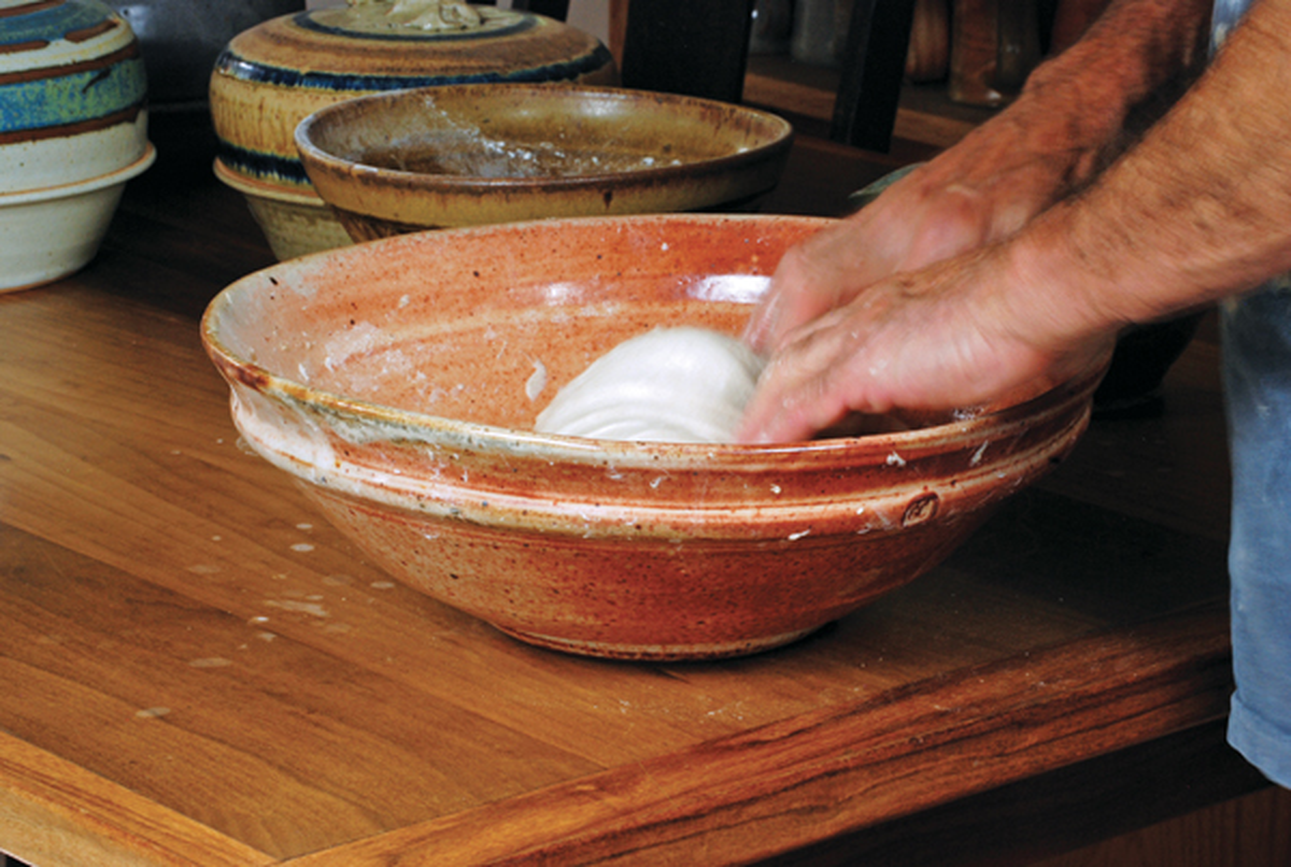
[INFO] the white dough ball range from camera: 93.2 centimeters
